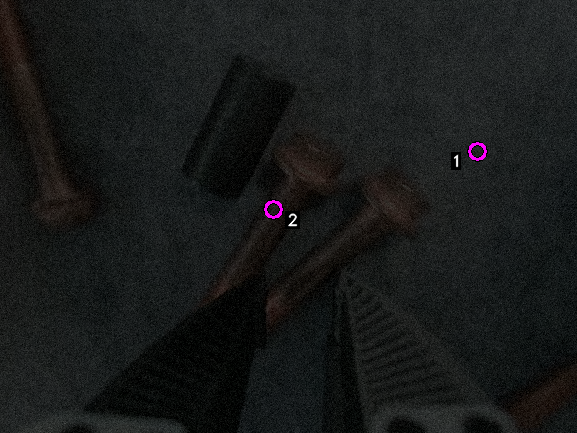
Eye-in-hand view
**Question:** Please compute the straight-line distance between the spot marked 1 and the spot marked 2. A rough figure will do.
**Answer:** about 6 centimetres

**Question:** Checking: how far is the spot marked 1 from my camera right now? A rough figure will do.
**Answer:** about 13 centimetres

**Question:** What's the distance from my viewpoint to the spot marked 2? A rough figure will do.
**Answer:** about 13 centimetres

